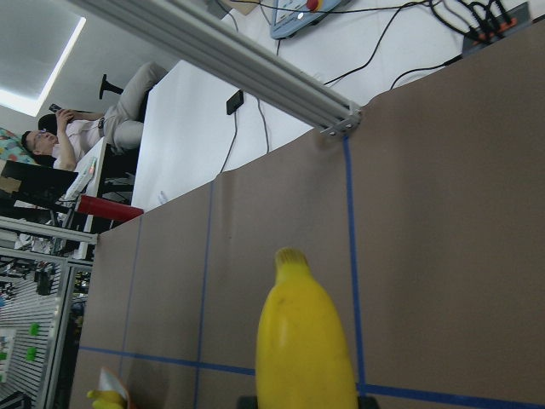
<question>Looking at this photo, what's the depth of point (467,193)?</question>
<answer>45.1 centimetres</answer>
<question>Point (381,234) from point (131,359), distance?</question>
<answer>79.9 centimetres</answer>
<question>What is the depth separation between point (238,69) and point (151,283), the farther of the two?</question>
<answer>54.7 centimetres</answer>
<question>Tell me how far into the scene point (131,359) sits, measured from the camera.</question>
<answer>101.9 centimetres</answer>
